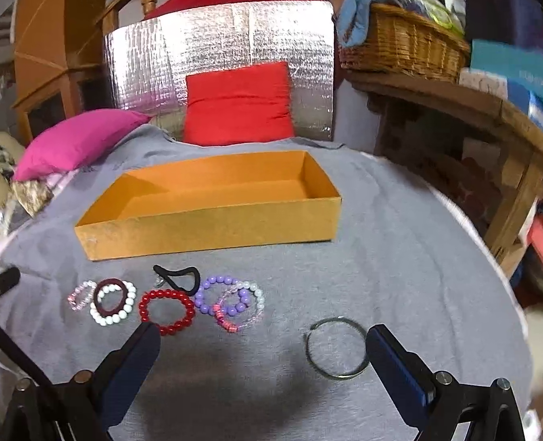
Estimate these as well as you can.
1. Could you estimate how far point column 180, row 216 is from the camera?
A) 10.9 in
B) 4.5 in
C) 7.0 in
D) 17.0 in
A
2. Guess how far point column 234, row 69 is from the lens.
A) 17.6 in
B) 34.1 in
B
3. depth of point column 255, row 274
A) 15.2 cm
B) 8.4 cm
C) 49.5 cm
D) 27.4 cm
D
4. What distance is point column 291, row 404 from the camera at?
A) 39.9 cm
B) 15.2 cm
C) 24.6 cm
B
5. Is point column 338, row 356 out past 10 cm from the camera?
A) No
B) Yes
B
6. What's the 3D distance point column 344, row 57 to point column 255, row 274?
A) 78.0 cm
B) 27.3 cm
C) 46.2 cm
A
